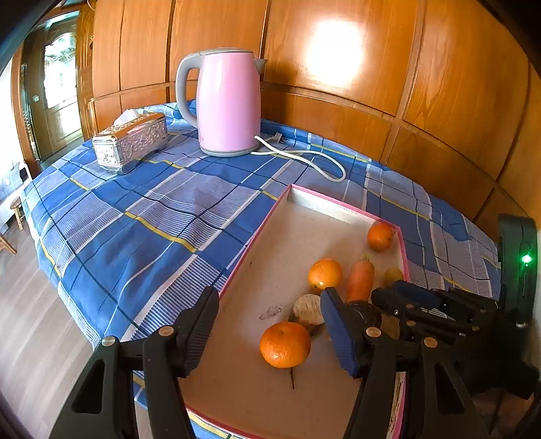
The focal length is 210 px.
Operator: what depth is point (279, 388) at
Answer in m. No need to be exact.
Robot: It's about 0.14 m away.
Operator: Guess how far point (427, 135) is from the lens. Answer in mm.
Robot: Somewhere near 374 mm.
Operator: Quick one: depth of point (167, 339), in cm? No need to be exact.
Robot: Depth: 7 cm.
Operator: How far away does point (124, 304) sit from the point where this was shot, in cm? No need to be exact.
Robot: Estimated at 17 cm.
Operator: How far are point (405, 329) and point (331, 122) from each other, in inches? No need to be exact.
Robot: approx 21 in
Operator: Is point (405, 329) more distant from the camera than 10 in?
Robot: Nope
